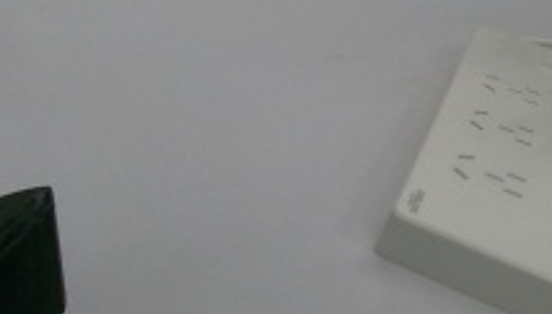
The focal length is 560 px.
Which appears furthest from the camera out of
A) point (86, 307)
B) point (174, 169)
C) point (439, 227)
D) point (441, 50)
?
point (441, 50)

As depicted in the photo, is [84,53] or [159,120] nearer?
[159,120]

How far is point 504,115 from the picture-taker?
11.54 inches

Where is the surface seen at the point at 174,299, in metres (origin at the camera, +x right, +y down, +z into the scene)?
(-0.037, 0.052, 0.204)

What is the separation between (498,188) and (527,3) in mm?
311

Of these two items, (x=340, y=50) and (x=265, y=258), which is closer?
(x=265, y=258)

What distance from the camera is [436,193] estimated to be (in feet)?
0.78

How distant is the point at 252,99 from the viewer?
314 millimetres

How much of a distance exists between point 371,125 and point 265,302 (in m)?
0.14

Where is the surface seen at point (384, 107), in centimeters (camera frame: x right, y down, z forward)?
(6.2, -2.8, 32.8)

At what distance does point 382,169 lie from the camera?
0.930ft

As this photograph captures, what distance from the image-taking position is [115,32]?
0.35m

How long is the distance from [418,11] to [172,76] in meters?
0.22

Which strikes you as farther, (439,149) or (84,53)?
(84,53)

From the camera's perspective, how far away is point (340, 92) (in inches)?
13.18

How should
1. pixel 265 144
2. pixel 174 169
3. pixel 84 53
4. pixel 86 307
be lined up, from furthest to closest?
pixel 84 53
pixel 265 144
pixel 174 169
pixel 86 307

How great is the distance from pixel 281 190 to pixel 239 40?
0.14 metres

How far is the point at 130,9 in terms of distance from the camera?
0.38m

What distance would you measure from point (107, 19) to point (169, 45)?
0.05 metres

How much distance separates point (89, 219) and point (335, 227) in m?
0.10

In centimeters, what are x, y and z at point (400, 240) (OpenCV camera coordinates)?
(5.0, 3.4, 22.8)

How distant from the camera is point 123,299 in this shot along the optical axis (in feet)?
0.66

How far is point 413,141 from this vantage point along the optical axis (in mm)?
306
